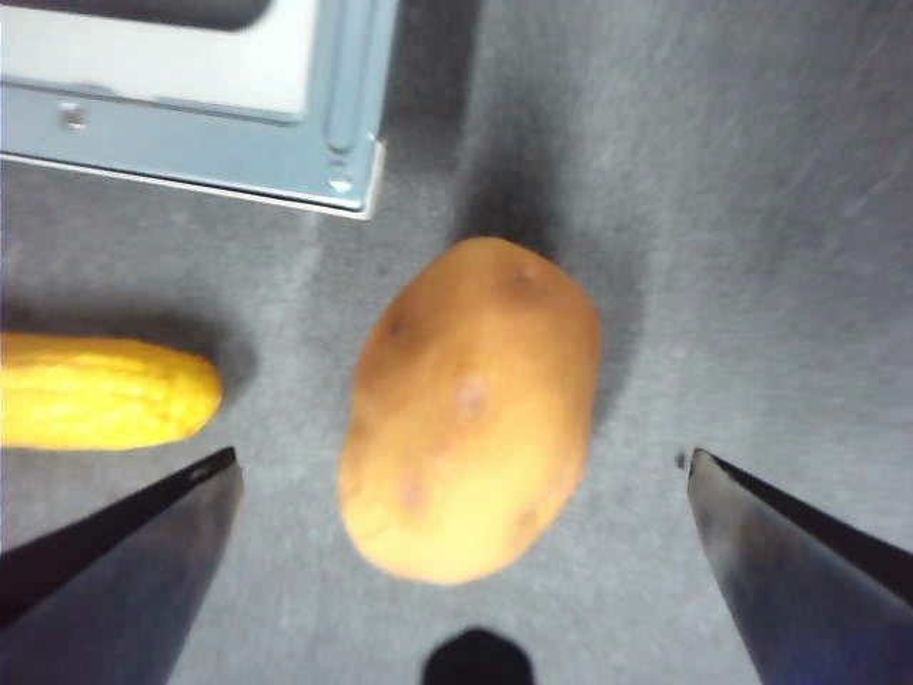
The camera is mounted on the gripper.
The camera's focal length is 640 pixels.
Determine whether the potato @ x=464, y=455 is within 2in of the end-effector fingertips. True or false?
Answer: true
